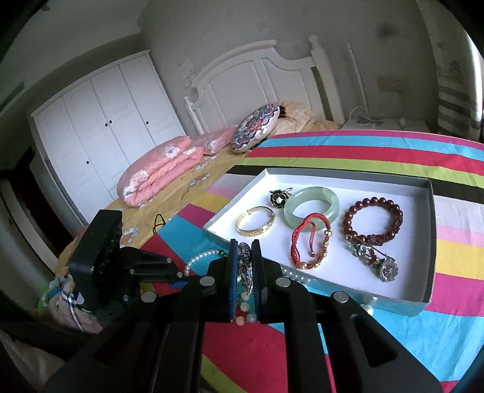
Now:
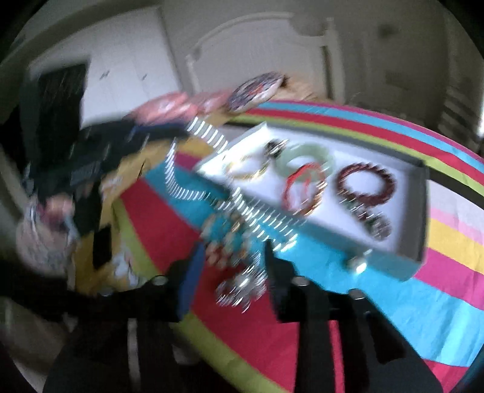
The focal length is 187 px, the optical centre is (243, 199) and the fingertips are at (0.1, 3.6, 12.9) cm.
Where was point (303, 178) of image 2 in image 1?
[310, 227]
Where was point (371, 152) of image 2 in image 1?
[374, 181]
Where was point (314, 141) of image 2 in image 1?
[317, 180]
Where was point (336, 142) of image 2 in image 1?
[339, 177]
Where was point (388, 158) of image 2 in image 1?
[392, 185]
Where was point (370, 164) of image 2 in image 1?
[374, 198]
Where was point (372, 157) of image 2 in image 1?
[376, 187]
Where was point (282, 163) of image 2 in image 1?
[288, 212]
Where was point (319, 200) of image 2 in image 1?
[326, 250]
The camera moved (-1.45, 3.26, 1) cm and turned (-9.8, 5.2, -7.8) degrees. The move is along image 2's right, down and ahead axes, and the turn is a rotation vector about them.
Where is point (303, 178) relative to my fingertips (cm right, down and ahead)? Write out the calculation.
In image 1: (310, 227)
Lens distortion: too large to triangulate
Depth ≈ 21.9 cm
Right of the camera ≈ 7.3 cm
Down from the camera ≈ -2.6 cm
From the fingertips = (right, down, depth) − fingertips = (7.3, -2.6, 21.9) − (0.1, 3.6, 12.9) = (7.2, -6.2, 9.0) cm
Between the fingers? no
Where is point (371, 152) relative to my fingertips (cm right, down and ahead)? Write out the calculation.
In image 1: (374, 181)
Lens distortion: too large to triangulate
Depth ≈ 22.0 cm
Right of the camera ≈ 18.7 cm
Down from the camera ≈ -7.0 cm
From the fingertips = (right, down, depth) − fingertips = (18.7, -7.0, 22.0) − (0.1, 3.6, 12.9) = (18.6, -10.6, 9.1) cm
Between the fingers? no
